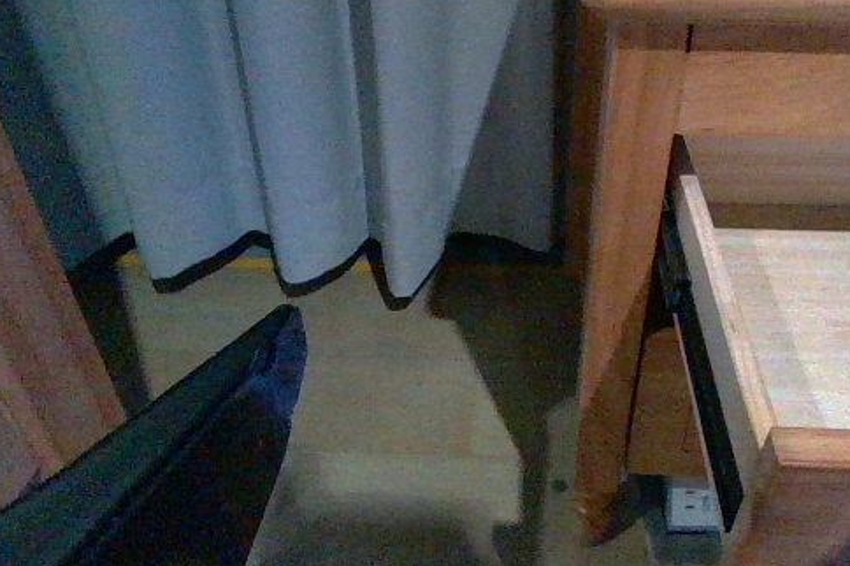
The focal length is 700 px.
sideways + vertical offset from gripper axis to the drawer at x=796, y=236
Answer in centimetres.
15.0 right, then 15.3 down
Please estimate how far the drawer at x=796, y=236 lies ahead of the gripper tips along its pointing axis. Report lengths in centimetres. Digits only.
25.4
